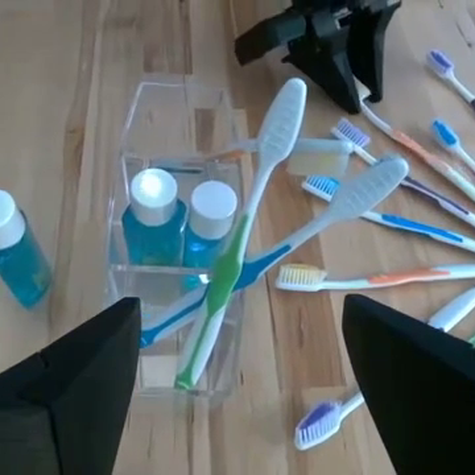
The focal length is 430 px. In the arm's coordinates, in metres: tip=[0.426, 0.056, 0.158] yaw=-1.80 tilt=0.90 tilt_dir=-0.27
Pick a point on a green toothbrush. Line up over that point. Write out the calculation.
Green toothbrush: at (284, 116)
Going straight down, the gripper lands at: (212, 412)
Error right in the image ≈ 0.017 m
Error up in the image ≈ 0.079 m
Image right, in the arm's axes = (cos(yaw), sin(yaw)) = (cos(-1.80), sin(-1.80)) = (-0.227, -0.974)
Image up, in the arm's axes = (-sin(yaw), cos(yaw)) = (0.974, -0.227)
Move = error right × image right + error up × image up = 0.017 × (-0.227, -0.974) + 0.079 × (0.974, -0.227) = (0.073, -0.034) m
New position = tip + move = (0.426, 0.056) + (0.073, -0.034) = (0.499, 0.022) m
Length of the move = √(0.073² + (-0.034)²) = 0.081 m
Already lined up (within 0.02 m)? 0.081 ≥ 0.02, so no
